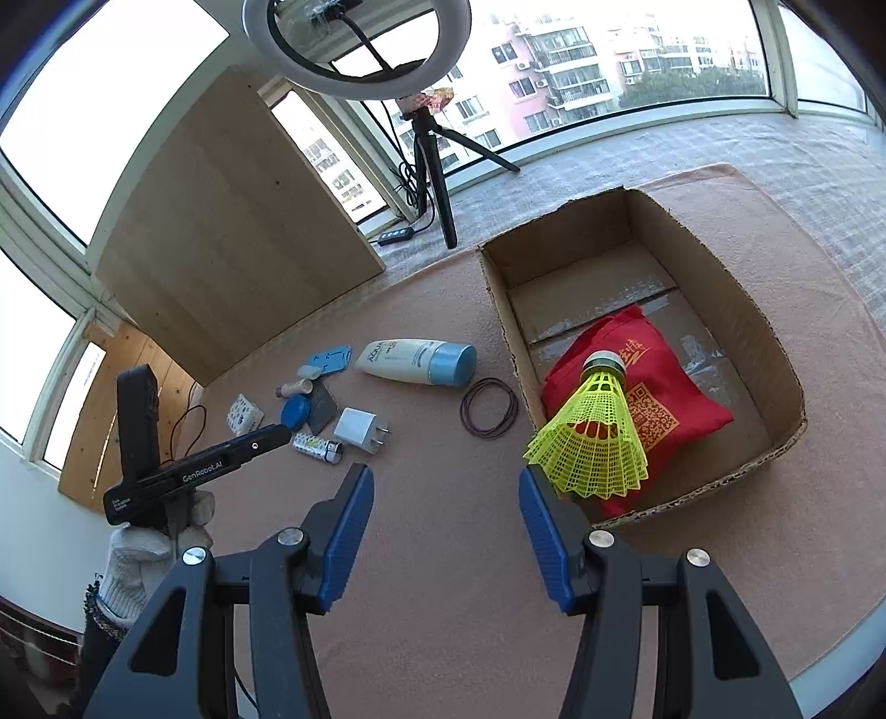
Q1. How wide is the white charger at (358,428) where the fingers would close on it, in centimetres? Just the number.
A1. 3.5

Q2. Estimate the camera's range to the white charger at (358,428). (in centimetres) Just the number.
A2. 32.1

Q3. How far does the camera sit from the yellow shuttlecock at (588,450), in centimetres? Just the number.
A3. 16.1

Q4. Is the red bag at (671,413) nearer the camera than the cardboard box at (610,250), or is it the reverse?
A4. red bag

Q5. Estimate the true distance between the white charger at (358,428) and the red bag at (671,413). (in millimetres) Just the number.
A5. 266

